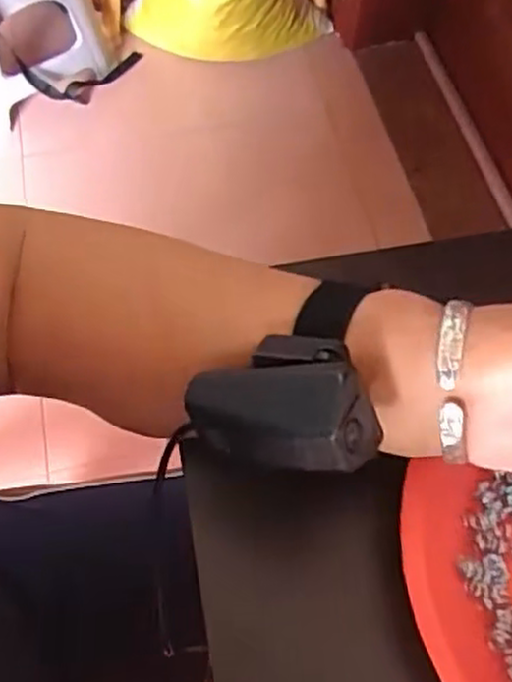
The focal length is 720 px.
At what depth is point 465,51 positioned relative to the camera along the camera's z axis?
4.881 feet

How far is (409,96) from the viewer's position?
4.856 feet

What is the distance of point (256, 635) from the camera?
1.108 ft

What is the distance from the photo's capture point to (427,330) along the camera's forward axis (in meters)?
0.264

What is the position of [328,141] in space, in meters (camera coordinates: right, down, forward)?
(0.157, -0.438, 1.503)

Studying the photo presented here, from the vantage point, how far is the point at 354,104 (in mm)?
1485

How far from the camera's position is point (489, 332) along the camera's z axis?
0.830ft

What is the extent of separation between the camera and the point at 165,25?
4.490 ft

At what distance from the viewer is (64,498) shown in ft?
1.719

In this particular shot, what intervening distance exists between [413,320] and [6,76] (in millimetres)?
1225

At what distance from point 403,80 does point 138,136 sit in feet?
1.931

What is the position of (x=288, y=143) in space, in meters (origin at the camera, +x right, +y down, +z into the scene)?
(0.071, -0.438, 1.527)

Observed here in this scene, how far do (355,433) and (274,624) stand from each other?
5.52 inches

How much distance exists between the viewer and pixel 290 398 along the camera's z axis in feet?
0.796

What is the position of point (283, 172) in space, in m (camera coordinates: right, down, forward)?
(0.061, -0.380, 1.551)

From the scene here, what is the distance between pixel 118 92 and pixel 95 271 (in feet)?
4.318

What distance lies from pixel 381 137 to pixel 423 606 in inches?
52.13
